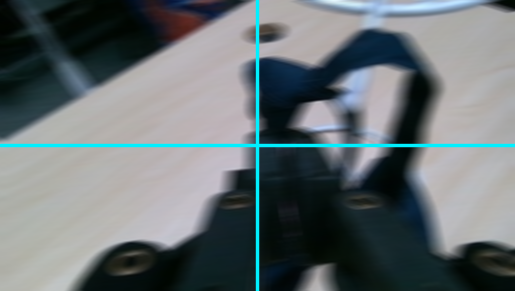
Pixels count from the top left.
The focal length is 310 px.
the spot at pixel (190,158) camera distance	32.9 centimetres.
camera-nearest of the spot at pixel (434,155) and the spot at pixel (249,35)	The spot at pixel (434,155).
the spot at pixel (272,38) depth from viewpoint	45.3 centimetres.
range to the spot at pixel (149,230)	28.0 centimetres.
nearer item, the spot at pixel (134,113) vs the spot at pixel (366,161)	The spot at pixel (366,161).
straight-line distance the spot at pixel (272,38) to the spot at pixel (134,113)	21.9 centimetres.
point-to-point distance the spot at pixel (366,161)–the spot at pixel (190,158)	17.9 centimetres.
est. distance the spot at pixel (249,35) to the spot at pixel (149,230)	31.1 centimetres.
